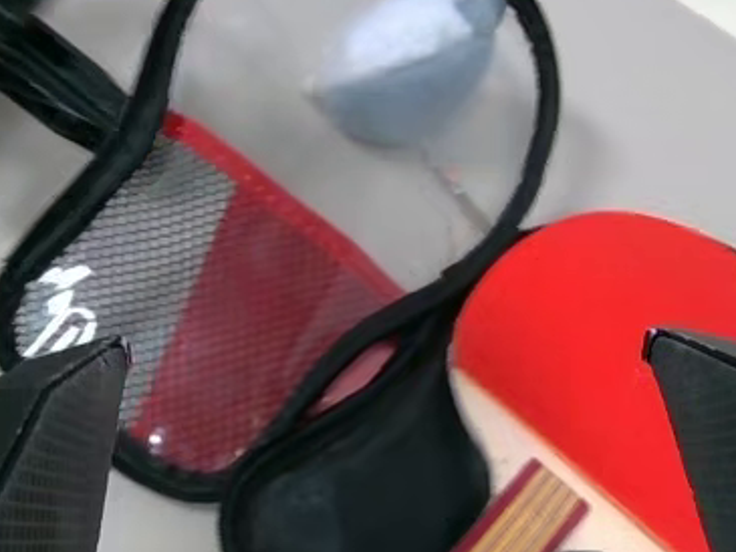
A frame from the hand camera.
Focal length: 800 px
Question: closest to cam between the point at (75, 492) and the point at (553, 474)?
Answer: the point at (75, 492)

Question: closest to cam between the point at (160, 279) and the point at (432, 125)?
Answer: the point at (160, 279)

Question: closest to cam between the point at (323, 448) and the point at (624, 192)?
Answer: the point at (323, 448)

